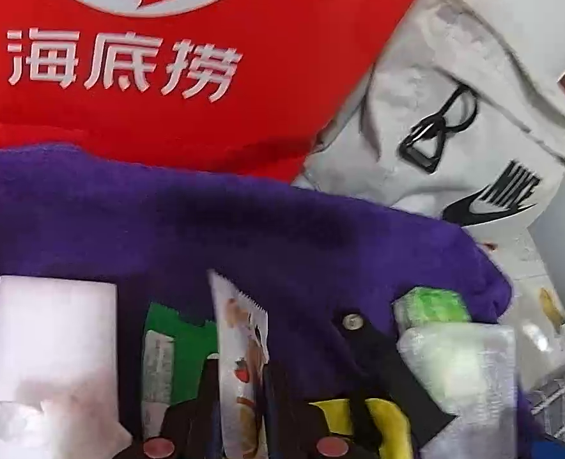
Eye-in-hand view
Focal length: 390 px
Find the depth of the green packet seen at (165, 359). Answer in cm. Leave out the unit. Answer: 15.9
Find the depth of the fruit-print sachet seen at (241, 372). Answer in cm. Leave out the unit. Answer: 10.7
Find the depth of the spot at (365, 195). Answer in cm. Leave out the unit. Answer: 26.3
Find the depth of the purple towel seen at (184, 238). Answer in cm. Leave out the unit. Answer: 20.2
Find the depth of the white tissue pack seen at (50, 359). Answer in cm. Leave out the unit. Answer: 11.5
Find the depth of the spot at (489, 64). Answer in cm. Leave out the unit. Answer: 21.9
